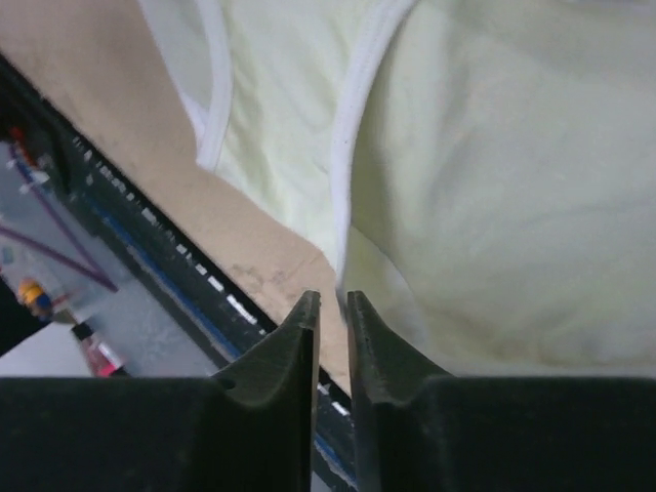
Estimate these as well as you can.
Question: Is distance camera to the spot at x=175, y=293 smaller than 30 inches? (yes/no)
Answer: Yes

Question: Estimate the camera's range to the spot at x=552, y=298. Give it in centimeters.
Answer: Maybe 12.7 centimeters.

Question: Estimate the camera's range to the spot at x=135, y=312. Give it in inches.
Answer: Looks like 18.6 inches.

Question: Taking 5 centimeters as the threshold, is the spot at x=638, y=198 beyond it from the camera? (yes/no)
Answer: Yes

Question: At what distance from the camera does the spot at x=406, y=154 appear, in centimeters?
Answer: The depth is 13.6 centimeters.

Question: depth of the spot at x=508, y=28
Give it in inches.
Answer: Approximately 3.9 inches.

